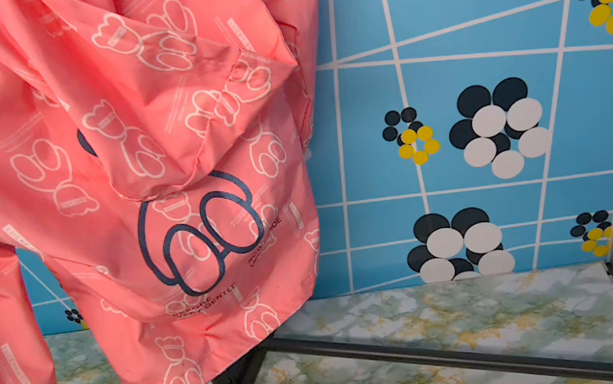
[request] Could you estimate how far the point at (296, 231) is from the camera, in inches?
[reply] 19.4 inches
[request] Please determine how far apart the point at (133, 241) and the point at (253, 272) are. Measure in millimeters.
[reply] 134 millimeters
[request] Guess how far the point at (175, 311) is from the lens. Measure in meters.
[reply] 0.394 meters
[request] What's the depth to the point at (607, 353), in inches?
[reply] 20.5 inches
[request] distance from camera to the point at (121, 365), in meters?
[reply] 0.423 meters
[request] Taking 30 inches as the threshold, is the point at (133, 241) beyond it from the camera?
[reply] nope
